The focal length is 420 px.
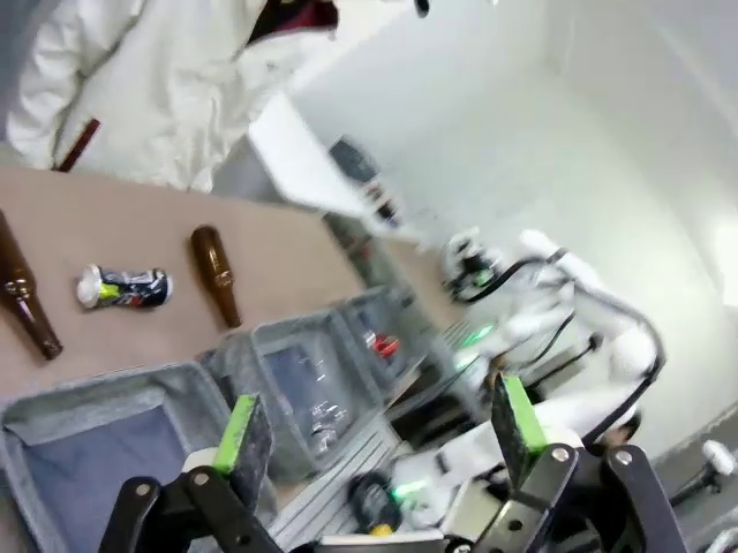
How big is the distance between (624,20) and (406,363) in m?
2.320

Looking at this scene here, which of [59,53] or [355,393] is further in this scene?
[355,393]

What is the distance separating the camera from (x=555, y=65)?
3.034m

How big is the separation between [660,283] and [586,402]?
276.2 cm

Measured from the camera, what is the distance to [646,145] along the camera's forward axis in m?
2.494

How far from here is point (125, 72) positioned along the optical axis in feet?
1.599

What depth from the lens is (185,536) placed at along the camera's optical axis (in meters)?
0.089

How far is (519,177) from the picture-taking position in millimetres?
3283

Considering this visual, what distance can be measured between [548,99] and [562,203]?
941 millimetres

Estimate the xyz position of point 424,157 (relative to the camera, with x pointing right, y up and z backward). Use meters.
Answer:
(0.499, 1.127, -3.617)

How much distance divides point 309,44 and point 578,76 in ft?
10.054

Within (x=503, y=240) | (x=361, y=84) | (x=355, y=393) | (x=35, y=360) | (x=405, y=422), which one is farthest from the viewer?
(x=503, y=240)

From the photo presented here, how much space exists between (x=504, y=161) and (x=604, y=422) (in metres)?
2.975

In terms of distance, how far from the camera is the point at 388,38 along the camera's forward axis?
89.81 inches

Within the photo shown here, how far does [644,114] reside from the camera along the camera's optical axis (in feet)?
7.433

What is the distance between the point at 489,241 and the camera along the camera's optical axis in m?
3.404

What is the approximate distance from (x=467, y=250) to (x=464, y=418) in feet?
4.506

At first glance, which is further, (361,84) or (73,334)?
(361,84)

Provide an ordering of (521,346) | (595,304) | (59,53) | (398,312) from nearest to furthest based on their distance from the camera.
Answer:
(59,53)
(595,304)
(398,312)
(521,346)

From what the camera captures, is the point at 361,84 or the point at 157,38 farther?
the point at 361,84

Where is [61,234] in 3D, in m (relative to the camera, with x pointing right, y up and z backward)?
(-0.424, 0.067, -0.464)

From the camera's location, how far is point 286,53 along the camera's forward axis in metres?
0.658

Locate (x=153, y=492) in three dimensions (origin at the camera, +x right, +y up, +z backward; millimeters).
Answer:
(-53, -51, -84)
